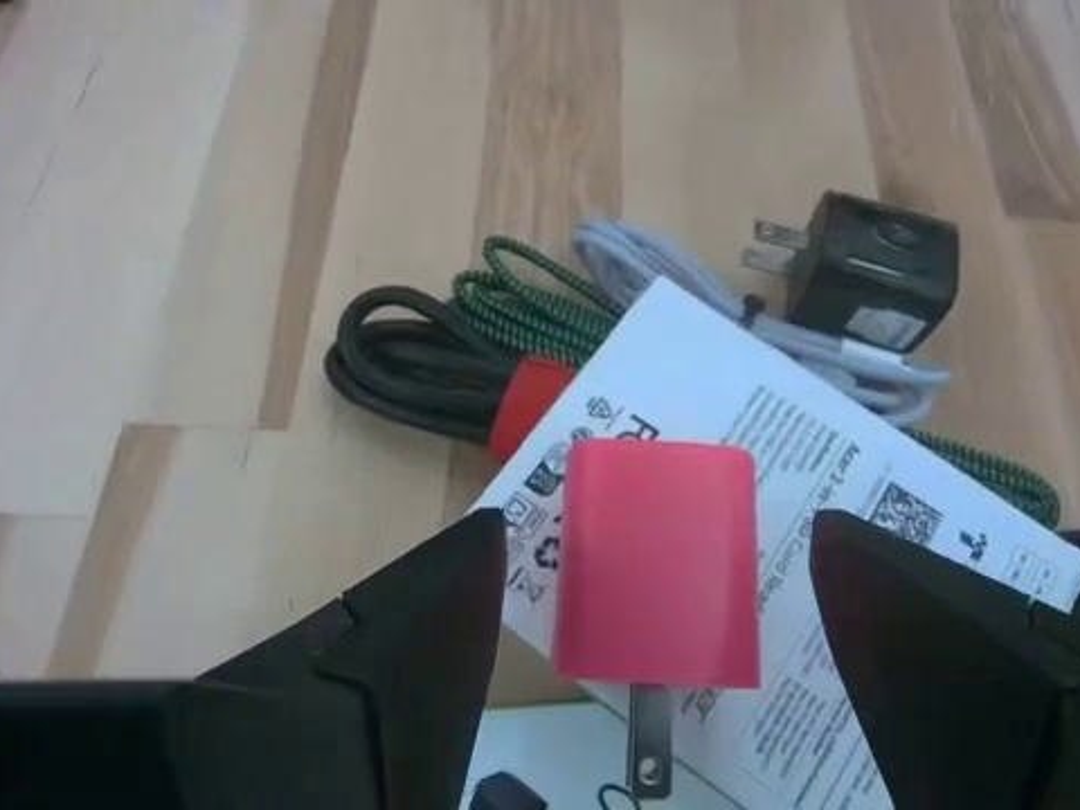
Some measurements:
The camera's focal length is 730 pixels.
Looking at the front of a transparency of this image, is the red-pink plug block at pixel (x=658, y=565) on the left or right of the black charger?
Left.
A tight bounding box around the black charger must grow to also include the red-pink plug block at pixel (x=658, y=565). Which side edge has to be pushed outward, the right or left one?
Left.
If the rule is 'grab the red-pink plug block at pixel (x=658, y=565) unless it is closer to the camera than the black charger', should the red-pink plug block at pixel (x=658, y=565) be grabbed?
No.
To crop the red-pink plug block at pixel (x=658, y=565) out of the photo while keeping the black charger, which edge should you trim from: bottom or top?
Bottom.
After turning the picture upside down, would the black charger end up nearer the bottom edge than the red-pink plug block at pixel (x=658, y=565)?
Yes.
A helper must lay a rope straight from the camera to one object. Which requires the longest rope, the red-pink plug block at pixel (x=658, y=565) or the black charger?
The black charger.
